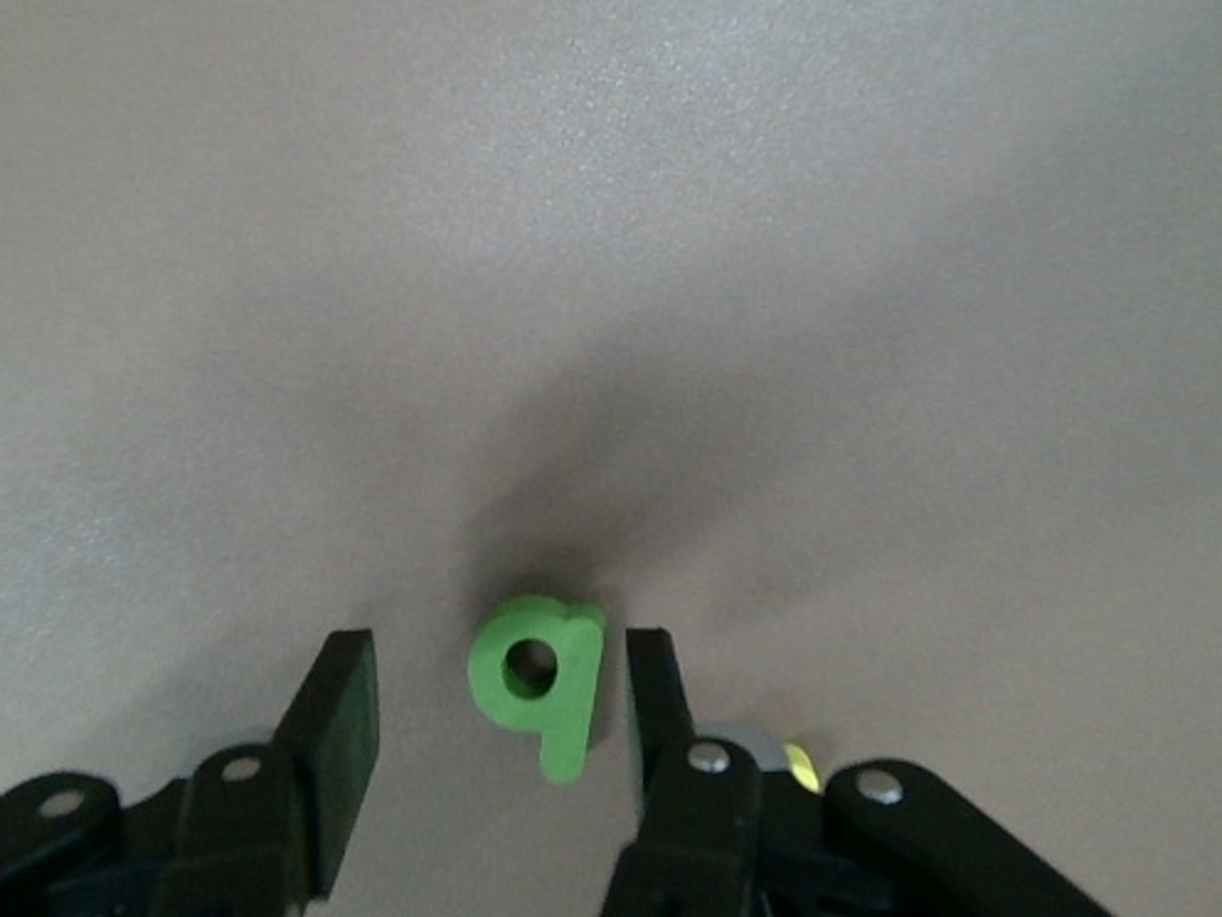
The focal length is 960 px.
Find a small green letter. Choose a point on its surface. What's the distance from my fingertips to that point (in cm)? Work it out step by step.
Where the fingertips would meet: pixel (499, 676), depth ≈ 16.4 cm
Small green letter: pixel (538, 644), depth ≈ 18.4 cm
Forward = object depth − fingertip depth = 18.4 − 16.4 = 2.0 cm
Right of the fingertips ≈ 0.6 cm
Down from the fingertips ≈ 0.1 cm
Straight-line distance = √(forward² + right² + down²) = √(2.0² + 0.6² + 0.1²) = 2.1 cm
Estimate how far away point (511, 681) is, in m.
0.18
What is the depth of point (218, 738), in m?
0.19
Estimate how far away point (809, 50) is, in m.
0.17
